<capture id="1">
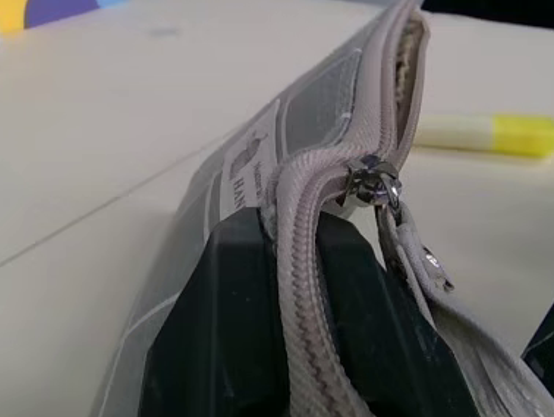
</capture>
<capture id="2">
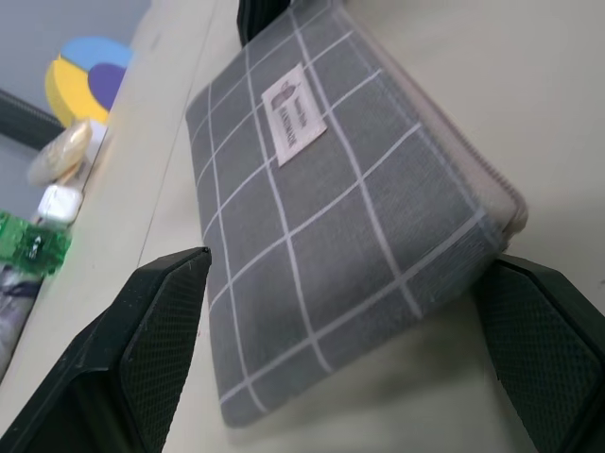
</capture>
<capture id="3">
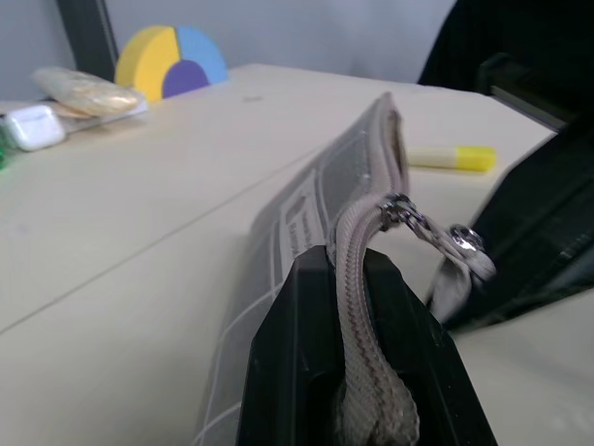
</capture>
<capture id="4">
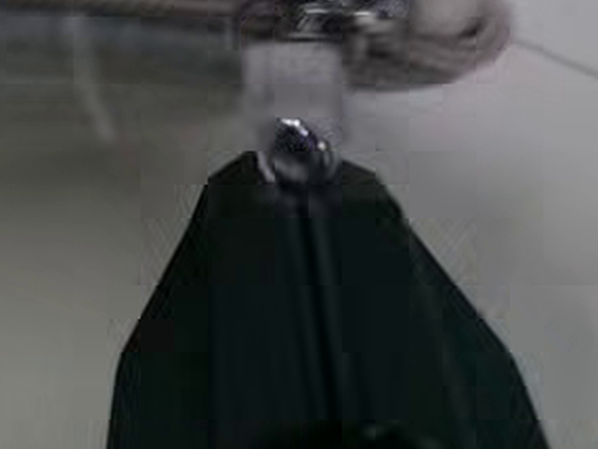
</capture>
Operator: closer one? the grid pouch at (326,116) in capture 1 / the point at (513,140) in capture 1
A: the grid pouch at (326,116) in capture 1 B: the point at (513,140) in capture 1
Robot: A
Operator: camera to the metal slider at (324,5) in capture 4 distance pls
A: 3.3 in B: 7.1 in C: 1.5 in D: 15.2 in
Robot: A
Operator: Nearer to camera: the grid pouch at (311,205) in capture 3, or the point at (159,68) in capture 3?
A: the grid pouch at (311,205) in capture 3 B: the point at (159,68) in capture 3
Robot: A
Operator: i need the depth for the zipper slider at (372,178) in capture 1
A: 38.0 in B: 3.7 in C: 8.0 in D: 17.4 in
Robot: B
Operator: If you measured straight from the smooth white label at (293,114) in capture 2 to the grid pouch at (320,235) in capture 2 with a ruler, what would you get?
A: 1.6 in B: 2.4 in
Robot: B
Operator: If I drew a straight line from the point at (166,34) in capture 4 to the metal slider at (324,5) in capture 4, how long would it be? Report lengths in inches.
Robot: 0.6 in.
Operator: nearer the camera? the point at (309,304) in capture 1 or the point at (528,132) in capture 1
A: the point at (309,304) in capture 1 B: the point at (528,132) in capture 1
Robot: A
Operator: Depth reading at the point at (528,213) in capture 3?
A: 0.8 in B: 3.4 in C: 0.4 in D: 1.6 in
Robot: B
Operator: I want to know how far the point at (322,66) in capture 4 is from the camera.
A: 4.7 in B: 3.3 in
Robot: B
